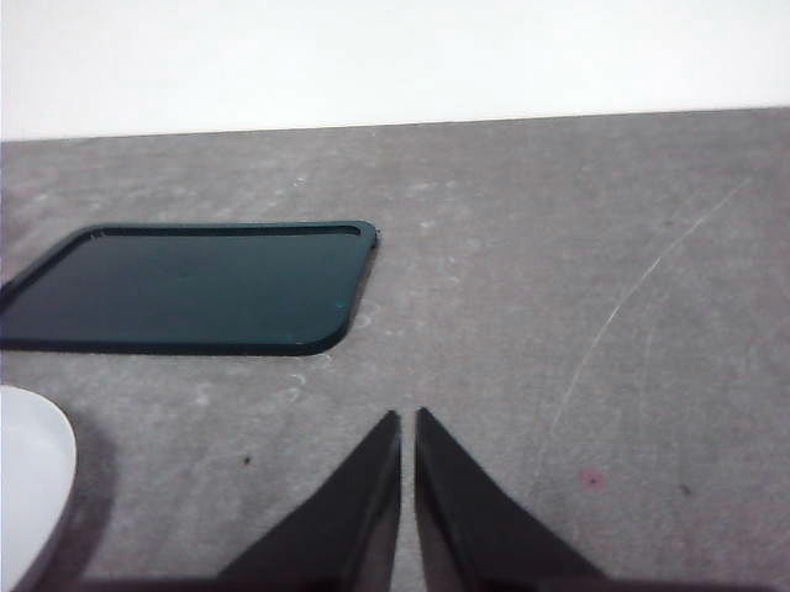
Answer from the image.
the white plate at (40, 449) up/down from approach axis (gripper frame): 9.9 cm down
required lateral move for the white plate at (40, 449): left
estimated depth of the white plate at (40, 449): 27.6 cm
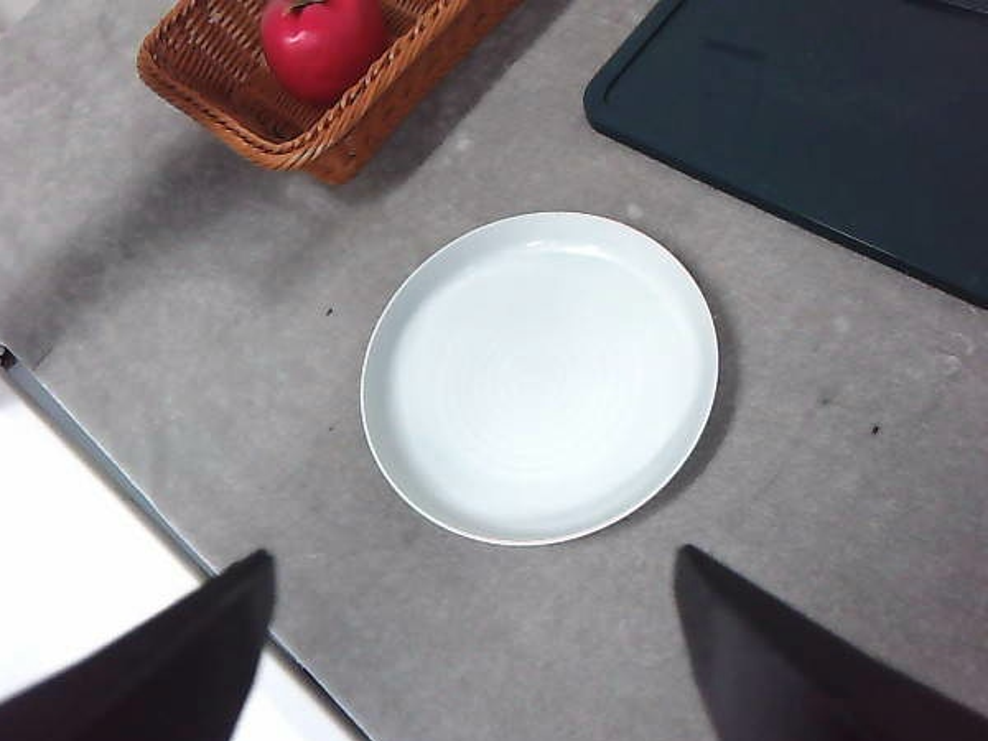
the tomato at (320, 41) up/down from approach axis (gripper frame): 10.8 cm up
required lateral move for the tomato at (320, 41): left
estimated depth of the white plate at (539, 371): 39.3 cm
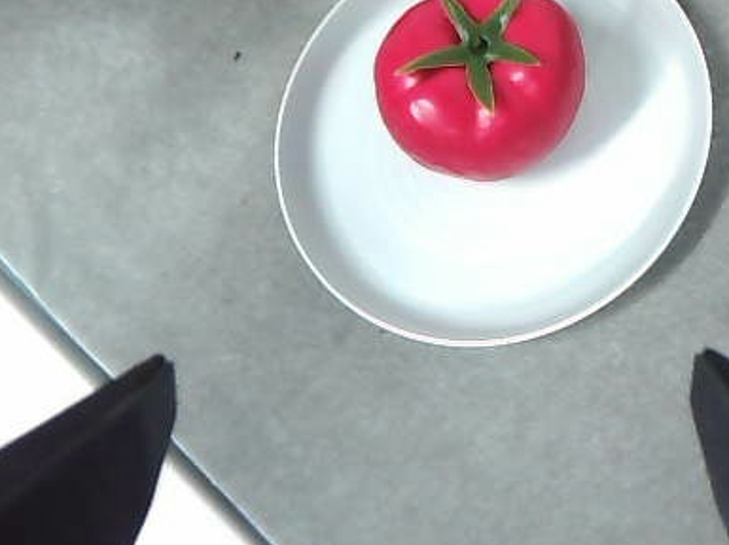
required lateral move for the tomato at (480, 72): right
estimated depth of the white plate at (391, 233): 36.6 cm
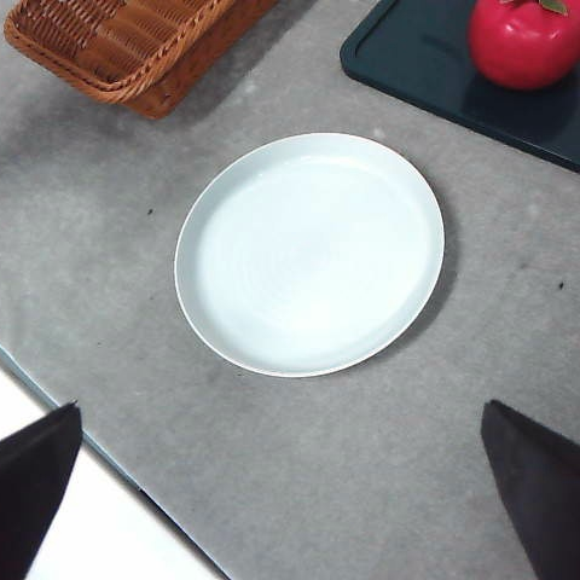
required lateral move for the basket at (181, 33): left
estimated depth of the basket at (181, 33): 41.5 cm
